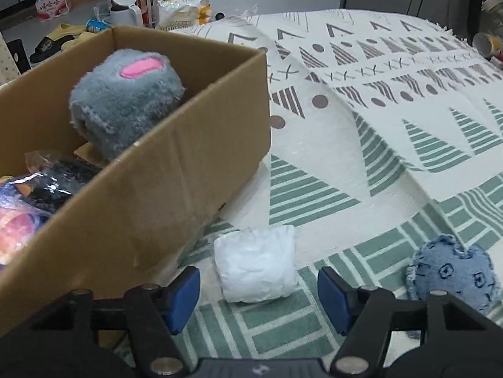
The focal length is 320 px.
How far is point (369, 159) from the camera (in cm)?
24.2
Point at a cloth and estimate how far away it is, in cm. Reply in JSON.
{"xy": [403, 140], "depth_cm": 27.5}
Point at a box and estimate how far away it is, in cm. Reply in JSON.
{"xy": [121, 235], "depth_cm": 12.0}
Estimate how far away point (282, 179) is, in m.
0.241
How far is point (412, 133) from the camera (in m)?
0.284
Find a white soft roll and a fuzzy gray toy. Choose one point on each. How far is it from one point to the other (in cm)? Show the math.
White soft roll: at (254, 260), depth ≈ 16.0 cm
Fuzzy gray toy: at (135, 89), depth ≈ 17.2 cm
Difference in the image plane ≈ 12.0 cm
Depth difference = 17.2 - 16.0 = 1.2 cm
Distance = √(difference in the image plane² + depth difference²) = √(12.0² + 1.2²) = 12.1 cm
